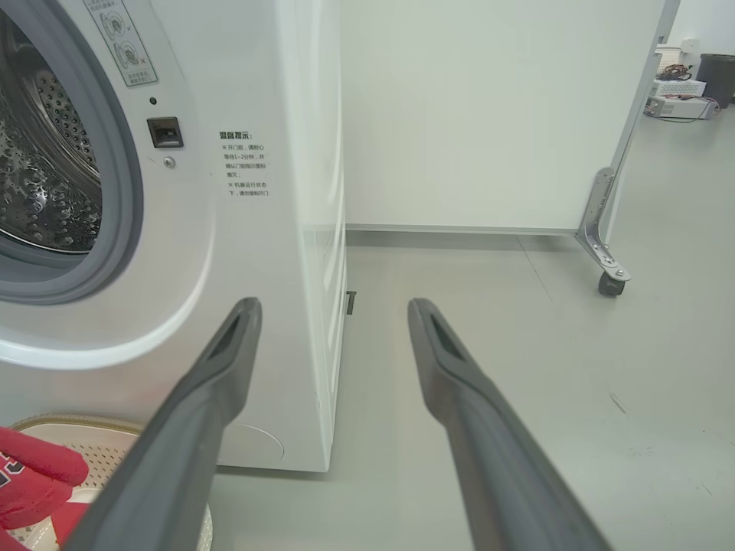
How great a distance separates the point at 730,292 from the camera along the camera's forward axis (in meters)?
0.886

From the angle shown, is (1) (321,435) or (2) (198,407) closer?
(2) (198,407)

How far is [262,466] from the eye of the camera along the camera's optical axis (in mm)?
482

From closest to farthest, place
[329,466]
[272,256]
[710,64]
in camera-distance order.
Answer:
[272,256] < [329,466] < [710,64]

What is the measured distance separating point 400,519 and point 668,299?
758mm

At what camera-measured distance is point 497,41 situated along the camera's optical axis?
0.750 m

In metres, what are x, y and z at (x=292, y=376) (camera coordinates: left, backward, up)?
(0.076, -0.375, -0.103)

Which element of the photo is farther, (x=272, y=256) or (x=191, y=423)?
(x=272, y=256)

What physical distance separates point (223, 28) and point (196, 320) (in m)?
0.233

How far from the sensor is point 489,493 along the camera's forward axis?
0.064 m

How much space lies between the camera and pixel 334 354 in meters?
0.570

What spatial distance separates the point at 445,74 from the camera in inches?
30.84

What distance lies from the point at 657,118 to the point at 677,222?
1.471m

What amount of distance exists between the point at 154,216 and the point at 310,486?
40.9cm

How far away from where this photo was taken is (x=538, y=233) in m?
0.998

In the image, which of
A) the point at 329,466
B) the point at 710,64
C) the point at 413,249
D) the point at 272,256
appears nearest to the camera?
the point at 272,256

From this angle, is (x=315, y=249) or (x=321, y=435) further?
(x=321, y=435)

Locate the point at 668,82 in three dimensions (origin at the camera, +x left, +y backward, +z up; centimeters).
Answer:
(-172.5, -230.0, 111.4)

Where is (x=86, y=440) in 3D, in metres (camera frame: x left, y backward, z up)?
(0.346, -0.421, -0.206)

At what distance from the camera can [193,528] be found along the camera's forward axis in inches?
2.26

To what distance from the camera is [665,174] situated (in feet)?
4.926

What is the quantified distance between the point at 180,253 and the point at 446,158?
2.346 feet

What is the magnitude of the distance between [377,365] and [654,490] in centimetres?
41.1
